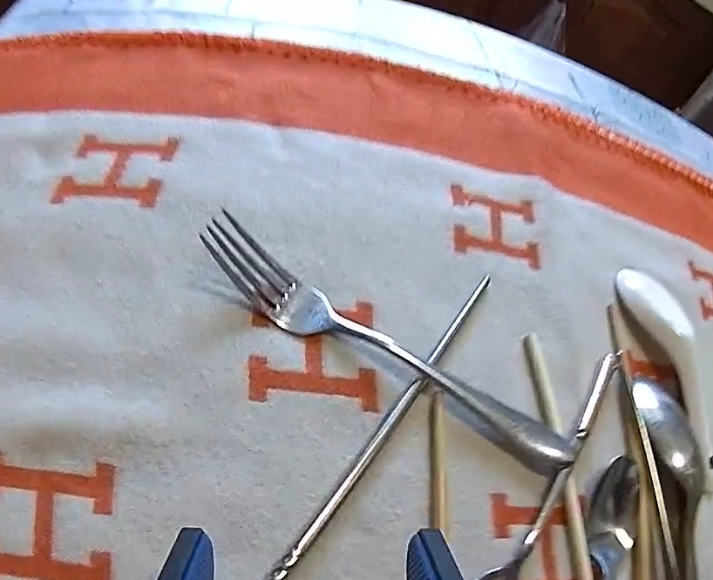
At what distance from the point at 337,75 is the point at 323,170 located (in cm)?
8.5

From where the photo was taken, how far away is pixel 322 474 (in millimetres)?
164

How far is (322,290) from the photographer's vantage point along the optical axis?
0.204m

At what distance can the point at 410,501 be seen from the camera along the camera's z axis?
167 mm

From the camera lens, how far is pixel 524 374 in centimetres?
21.0

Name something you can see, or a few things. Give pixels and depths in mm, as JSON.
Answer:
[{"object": "cream cloth", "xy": [97, 359], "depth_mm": 165}, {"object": "white ceramic spoon", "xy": [668, 333], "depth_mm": 232}, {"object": "large metal spoon", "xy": [672, 438], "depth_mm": 203}, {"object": "long metal chopstick", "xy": [352, 475], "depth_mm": 165}, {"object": "steel fork", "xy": [306, 316], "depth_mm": 194}]

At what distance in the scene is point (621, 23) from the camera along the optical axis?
0.778 m

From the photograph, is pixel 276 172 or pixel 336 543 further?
pixel 276 172

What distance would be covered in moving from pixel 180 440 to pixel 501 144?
0.773 feet

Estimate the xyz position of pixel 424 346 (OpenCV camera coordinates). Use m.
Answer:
(0.026, 0.021, 0.203)

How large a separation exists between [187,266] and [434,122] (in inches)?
6.48

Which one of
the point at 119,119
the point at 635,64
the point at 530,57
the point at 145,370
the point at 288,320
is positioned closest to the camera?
the point at 145,370

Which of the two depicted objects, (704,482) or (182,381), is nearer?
(182,381)

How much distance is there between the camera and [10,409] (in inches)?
5.76

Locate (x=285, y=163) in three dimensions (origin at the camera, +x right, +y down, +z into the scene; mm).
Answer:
(-31, -58, 238)

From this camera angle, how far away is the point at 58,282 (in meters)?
0.177

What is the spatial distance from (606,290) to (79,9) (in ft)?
1.189

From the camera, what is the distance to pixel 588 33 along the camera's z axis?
80.0 cm
